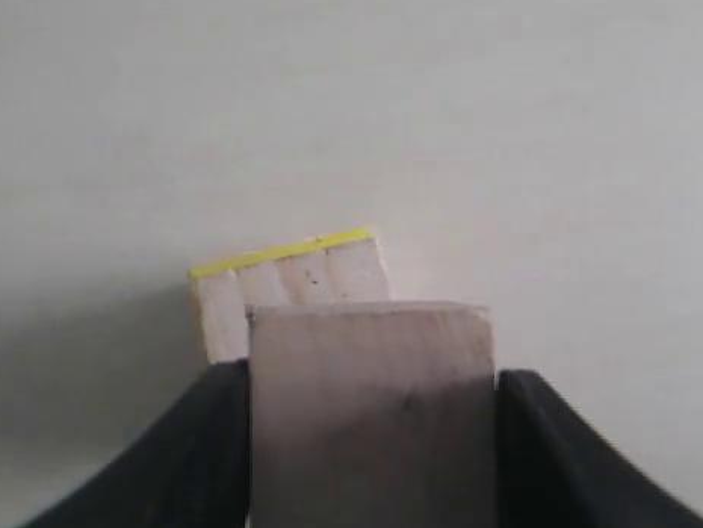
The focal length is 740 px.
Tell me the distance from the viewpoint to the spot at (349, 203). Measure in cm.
About 38.6 centimeters.

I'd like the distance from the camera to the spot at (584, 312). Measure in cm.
I'd estimate 39.3 centimeters.

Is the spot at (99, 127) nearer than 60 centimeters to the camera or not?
Yes

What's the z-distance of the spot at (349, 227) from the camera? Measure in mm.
Approximately 384 millimeters.

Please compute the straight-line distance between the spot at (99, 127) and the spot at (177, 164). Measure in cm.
It comes to 4.3 centimeters.

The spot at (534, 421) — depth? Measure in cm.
Roughly 10.2 centimeters from the viewpoint.

